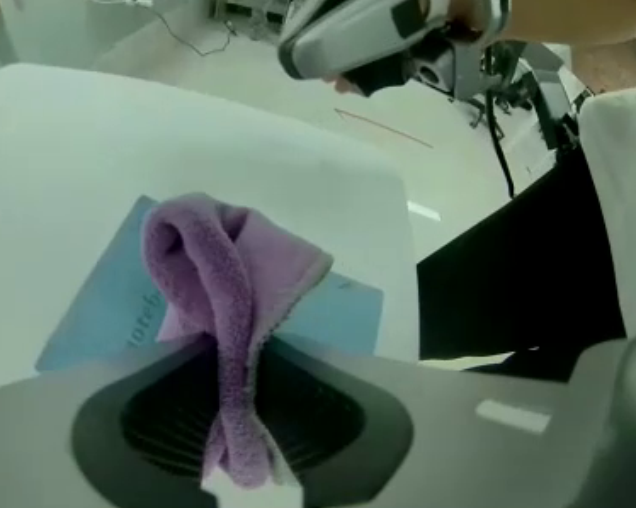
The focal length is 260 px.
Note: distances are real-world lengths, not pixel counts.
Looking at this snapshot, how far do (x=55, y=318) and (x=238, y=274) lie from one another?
0.515 ft

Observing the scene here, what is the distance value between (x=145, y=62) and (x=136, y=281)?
171.1 centimetres

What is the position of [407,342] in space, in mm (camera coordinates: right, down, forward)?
(79, 77, 231)

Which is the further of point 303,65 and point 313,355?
point 303,65

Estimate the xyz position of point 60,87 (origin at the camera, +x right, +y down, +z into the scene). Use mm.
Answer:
(-310, -204, 166)

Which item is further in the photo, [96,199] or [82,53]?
[82,53]

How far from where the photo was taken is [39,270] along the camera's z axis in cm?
12.1

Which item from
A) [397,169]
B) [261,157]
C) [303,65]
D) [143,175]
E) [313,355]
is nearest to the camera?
[313,355]

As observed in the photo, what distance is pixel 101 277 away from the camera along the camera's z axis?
14.0 centimetres

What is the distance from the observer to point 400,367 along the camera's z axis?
87 mm

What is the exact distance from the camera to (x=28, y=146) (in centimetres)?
13.2

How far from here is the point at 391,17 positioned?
11.0 centimetres

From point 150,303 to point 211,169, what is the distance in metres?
0.136

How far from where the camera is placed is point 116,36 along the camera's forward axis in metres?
0.751

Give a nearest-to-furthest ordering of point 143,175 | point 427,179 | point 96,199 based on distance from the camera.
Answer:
point 96,199
point 143,175
point 427,179

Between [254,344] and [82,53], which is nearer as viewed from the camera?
[254,344]

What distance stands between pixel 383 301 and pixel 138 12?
203.6 centimetres

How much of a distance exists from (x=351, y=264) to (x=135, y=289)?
0.585ft

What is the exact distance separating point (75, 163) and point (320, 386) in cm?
26.5

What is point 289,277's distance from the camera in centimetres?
11.1

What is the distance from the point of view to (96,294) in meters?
0.135

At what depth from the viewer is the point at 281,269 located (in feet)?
0.369

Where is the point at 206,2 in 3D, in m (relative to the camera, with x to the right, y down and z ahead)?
(-0.802, -2.174, 1.406)
